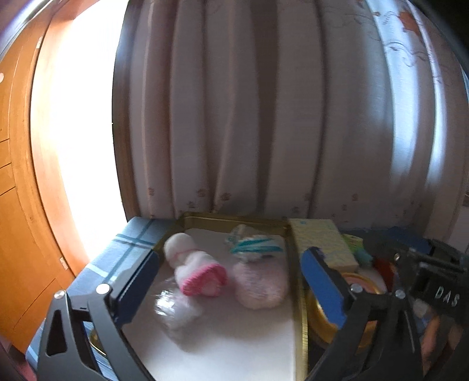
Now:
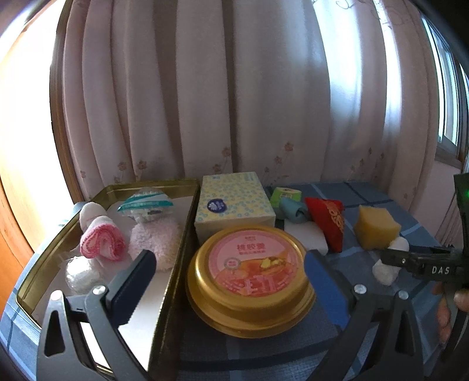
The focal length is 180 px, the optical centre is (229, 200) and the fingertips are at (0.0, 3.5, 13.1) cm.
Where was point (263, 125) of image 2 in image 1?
[339, 175]
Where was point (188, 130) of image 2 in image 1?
[278, 172]
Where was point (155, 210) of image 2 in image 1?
[267, 254]
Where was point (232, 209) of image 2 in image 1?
[330, 258]
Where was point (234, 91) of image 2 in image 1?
[322, 142]
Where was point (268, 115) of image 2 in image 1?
[346, 167]
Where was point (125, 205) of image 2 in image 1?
[242, 247]
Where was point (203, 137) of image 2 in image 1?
[291, 180]
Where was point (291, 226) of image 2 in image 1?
[363, 271]
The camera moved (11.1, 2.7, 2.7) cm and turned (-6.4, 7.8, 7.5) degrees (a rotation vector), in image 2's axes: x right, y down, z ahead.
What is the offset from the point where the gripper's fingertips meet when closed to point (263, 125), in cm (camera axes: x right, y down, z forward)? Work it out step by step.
Match in image 1: (339, 175)
Lens distortion: too large to triangulate
Depth by eye ≈ 30.7 cm
Right of the camera ≈ 6.3 cm
Down from the camera ≈ -13.9 cm
Offset = (right, down, depth) - fingertips = (6.3, -13.9, 30.7) - (0.0, 3.5, 13.1) = (6.3, -17.4, 17.6) cm
Between the fingers? no
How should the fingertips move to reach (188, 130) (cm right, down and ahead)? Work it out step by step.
Match in image 1: (278, 172)
Lens distortion: too large to triangulate
Depth by eye ≈ 29.7 cm
Right of the camera ≈ -7.3 cm
Down from the camera ≈ -12.4 cm
Offset = (right, down, depth) - fingertips = (-7.3, -12.4, 29.7) - (0.0, 3.5, 13.1) = (-7.3, -15.9, 16.6) cm
Between the fingers? no
